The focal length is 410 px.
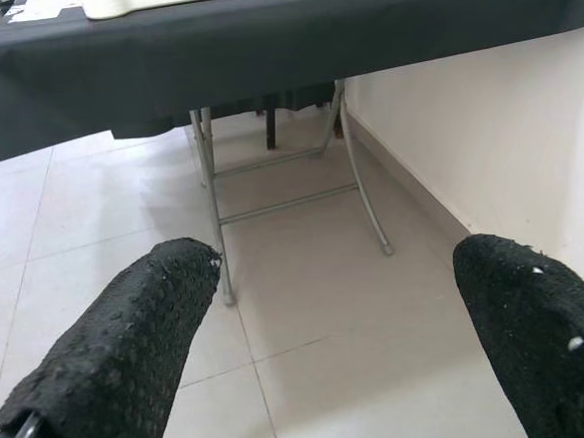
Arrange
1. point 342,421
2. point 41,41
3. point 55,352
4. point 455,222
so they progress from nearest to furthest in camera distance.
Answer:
point 55,352 < point 41,41 < point 342,421 < point 455,222

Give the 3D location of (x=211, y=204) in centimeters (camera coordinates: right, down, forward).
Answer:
(-23.4, -4.1, 119.9)

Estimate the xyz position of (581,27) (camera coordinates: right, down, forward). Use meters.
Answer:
(0.454, -0.300, 0.621)

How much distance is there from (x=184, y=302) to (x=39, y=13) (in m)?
0.658

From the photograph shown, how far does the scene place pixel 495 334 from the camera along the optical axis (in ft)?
0.269

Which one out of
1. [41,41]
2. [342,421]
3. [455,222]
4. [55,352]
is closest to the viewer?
[55,352]

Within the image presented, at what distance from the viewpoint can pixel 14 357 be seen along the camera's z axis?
3.519 feet

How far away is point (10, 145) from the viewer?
1.695 ft

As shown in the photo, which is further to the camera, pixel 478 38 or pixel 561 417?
pixel 478 38

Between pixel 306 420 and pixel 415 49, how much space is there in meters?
0.769

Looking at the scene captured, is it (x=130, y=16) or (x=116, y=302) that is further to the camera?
(x=130, y=16)

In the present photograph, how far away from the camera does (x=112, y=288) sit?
74mm

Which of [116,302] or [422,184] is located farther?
[422,184]

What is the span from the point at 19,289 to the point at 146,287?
4.716 feet

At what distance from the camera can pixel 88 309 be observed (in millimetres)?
70

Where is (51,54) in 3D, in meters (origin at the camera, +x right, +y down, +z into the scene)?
(-0.289, -0.198, 0.493)

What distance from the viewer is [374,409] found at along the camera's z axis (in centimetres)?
89.5

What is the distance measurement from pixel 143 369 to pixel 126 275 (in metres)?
0.020

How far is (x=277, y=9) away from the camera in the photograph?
531 millimetres

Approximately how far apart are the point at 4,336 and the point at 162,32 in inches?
40.69

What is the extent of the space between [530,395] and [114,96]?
22.31 inches

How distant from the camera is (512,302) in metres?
0.076

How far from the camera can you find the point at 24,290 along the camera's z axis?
4.085 feet
